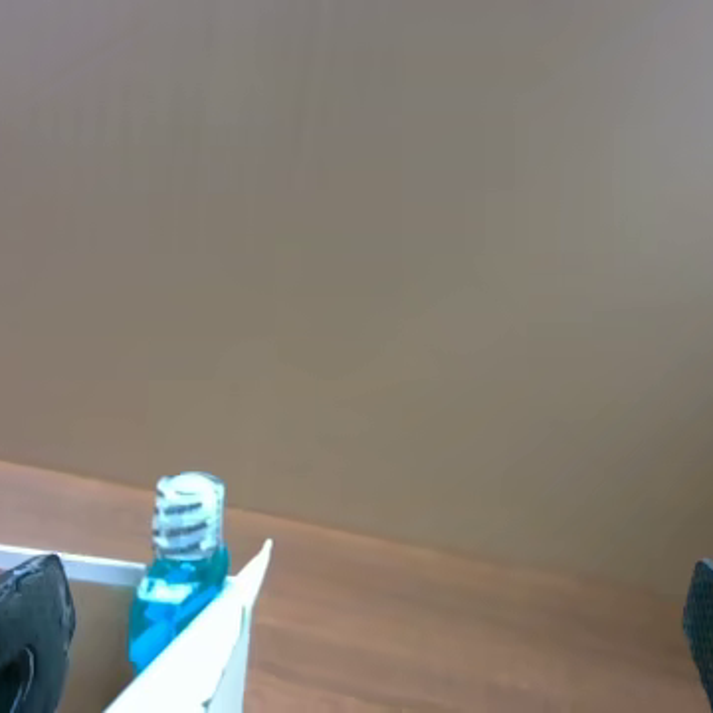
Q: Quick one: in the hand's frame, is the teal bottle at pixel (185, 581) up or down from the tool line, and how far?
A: Down: 147 mm
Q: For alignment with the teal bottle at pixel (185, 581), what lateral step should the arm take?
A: Left: 99 mm
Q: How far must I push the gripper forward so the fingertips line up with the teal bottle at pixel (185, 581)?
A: 154 mm
